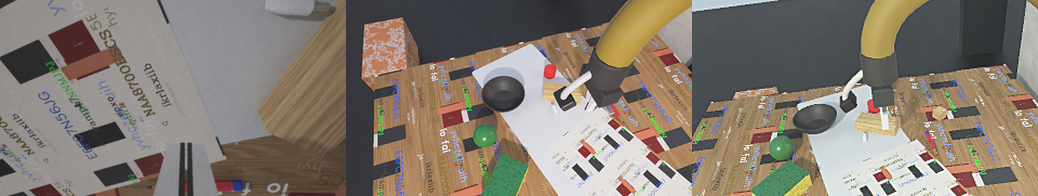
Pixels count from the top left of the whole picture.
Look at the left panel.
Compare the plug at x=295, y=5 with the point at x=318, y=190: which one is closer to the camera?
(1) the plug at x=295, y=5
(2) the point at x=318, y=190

1

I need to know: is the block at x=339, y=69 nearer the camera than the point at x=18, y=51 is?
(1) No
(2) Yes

2

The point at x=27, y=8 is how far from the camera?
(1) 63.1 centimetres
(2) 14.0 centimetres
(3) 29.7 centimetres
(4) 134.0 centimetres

2

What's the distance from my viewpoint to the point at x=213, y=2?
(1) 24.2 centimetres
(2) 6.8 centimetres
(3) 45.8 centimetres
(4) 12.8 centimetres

4

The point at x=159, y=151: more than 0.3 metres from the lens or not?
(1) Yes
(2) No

2

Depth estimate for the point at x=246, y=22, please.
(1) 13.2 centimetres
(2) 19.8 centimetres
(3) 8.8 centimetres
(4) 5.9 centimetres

1

